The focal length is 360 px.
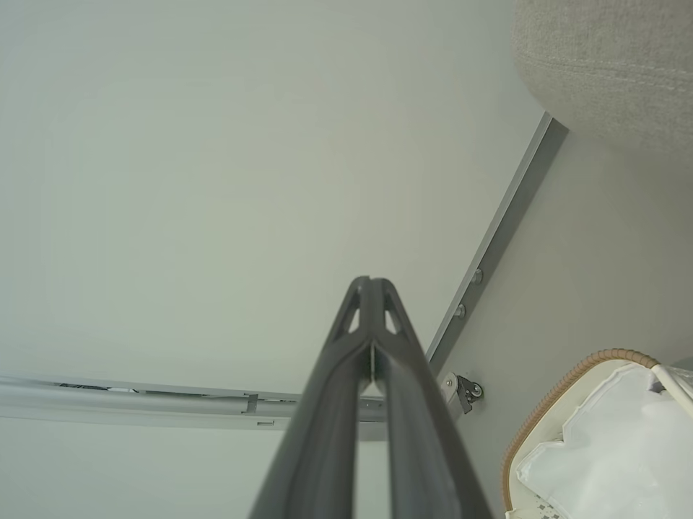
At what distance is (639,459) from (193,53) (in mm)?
787

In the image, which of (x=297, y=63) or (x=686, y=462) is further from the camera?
(x=297, y=63)

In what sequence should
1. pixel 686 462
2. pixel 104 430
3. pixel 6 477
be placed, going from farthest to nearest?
pixel 104 430 > pixel 6 477 > pixel 686 462

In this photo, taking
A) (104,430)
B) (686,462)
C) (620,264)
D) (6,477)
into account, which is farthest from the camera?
(104,430)

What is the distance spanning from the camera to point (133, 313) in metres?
0.726

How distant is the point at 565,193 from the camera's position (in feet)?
2.053

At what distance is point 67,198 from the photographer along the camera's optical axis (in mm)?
591

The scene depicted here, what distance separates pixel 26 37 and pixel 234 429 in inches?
29.64

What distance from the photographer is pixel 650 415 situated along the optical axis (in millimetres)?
379

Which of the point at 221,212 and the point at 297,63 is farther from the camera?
the point at 221,212

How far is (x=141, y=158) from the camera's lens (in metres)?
0.577

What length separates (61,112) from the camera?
0.526 m

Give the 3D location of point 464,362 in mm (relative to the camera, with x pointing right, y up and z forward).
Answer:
(291, -253, 855)

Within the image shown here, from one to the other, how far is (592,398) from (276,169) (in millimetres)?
565

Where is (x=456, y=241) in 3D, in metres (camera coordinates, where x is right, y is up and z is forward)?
(0.230, 0.038, 0.724)

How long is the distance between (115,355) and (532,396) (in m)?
0.860

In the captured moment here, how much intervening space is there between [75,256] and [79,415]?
31.9 centimetres

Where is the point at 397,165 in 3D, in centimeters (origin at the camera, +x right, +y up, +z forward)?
(9.2, 16.9, 62.9)

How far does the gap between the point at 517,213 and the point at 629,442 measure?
1.543 ft

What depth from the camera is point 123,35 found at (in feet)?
1.609

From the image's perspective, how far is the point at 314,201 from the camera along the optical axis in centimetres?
65.3

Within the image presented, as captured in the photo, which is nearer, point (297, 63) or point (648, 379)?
point (648, 379)

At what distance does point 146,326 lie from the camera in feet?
2.455
